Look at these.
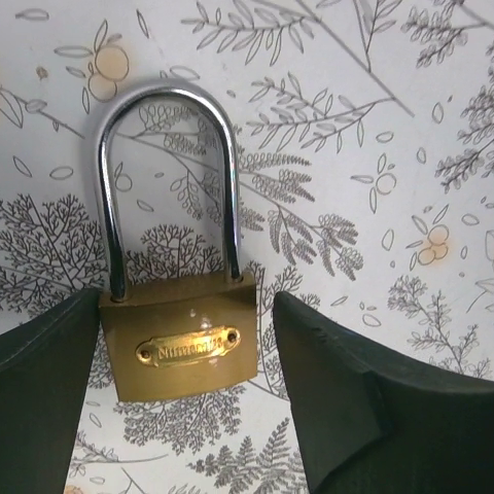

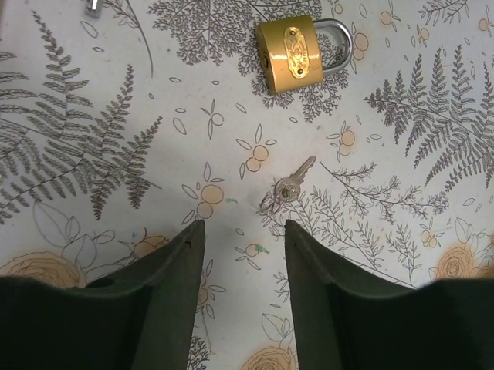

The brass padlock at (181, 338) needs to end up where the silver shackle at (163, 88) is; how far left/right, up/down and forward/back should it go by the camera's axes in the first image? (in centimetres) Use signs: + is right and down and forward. -1, -8, -2
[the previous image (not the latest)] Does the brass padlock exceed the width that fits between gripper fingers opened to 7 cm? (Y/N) N
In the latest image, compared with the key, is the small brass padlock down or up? up
